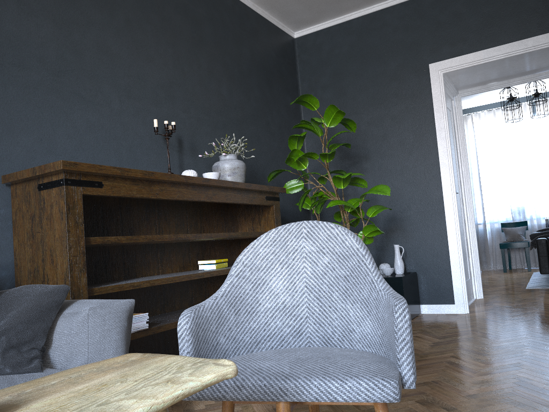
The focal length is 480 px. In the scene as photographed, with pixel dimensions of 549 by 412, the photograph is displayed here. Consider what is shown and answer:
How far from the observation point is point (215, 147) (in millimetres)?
3375

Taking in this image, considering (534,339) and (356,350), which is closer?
(356,350)

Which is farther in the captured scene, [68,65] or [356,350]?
[68,65]

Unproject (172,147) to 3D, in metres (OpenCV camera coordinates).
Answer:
(-0.70, -0.46, 3.29)

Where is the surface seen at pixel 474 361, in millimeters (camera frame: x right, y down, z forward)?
(1116, 825, 2657)

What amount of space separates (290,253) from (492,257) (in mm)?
7700

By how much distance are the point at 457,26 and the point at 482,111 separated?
4.56m

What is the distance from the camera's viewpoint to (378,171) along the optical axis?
183 inches

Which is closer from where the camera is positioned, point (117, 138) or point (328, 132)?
point (117, 138)

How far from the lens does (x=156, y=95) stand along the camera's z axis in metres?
3.21

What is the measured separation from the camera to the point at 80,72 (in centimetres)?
270

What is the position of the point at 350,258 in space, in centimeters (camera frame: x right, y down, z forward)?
(23, 14, 147)

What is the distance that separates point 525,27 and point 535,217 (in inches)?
188

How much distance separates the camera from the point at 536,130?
8328mm

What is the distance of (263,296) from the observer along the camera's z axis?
155cm

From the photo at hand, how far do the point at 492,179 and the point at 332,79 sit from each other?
4.73 meters

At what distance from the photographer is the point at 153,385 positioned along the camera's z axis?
0.70 m

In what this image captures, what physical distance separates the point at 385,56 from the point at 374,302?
3796mm

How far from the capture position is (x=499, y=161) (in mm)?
8237

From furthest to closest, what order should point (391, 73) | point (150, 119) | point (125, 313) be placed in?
point (391, 73) → point (150, 119) → point (125, 313)

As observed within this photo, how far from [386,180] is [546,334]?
1967mm

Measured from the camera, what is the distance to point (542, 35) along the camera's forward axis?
391cm

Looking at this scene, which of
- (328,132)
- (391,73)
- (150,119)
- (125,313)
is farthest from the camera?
(328,132)
